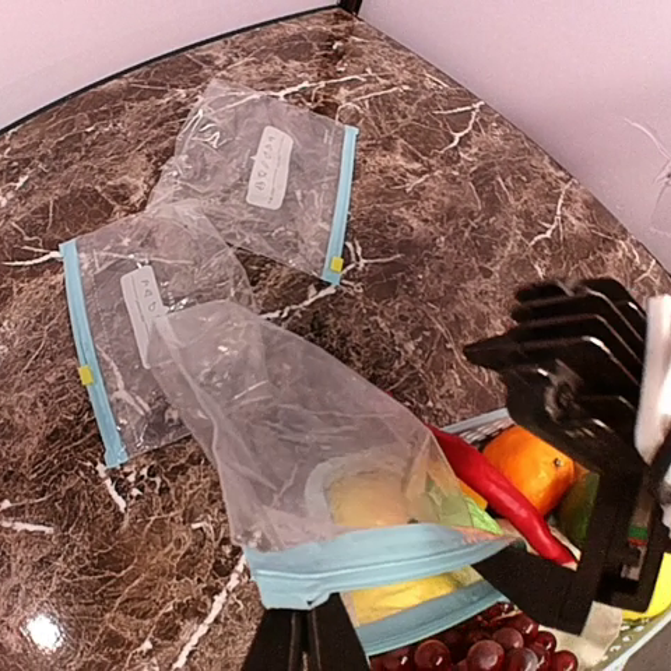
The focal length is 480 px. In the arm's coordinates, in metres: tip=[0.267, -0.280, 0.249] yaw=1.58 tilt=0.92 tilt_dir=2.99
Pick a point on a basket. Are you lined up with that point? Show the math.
Basket: pixel (639, 635)
Going straight down, the gripper lands at: (232, 575)
Gap right in the image ≈ 0.283 m
Gap up in the image ≈ -0.080 m
Image right, in the arm's axes = (cos(yaw), sin(yaw)) = (cos(1.58), sin(1.58)) = (-0.009, 1.000)
Image up, in the arm's axes = (-sin(yaw), cos(yaw)) = (-1.000, -0.009)
Move = gap right · image right + gap up · image up = 0.283 · (-0.009, 1.000) + (-0.080) · (-1.000, -0.009) = (0.077, 0.284) m
New position = tip + move = (0.267, -0.280) + (0.077, 0.284) = (0.344, 0.004) m
Distance to move = √(0.077² + 0.284²) = 0.294 m
Lined up (within 0.02 m)? 0.294 ≥ 0.02, so no
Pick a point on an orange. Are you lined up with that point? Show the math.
Orange: pixel (537, 469)
Going straight down, the gripper lands at: (232, 575)
Gap right in the image ≈ 0.203 m
Gap up in the image ≈ 0.060 m
Image right, in the arm's axes = (cos(yaw), sin(yaw)) = (cos(1.58), sin(1.58)) = (-0.009, 1.000)
Image up, in the arm's axes = (-sin(yaw), cos(yaw)) = (-1.000, -0.009)
Move = gap right · image right + gap up · image up = 0.203 · (-0.009, 1.000) + 0.060 · (-1.000, -0.009) = (-0.062, 0.202) m
New position = tip + move = (0.267, -0.280) + (-0.062, 0.202) = (0.205, -0.078) m
Distance to move = √((-0.062)² + 0.202²) = 0.211 m
Lined up (within 0.02 m)? 0.211 ≥ 0.02, so no
